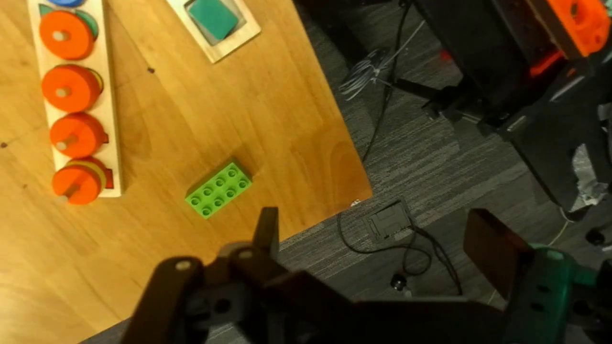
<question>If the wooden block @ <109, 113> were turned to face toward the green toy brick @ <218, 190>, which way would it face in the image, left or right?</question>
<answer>right</answer>
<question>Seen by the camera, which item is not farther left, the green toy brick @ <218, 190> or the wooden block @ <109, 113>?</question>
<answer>the green toy brick</answer>
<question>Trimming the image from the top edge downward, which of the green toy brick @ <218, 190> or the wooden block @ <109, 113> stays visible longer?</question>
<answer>the green toy brick</answer>
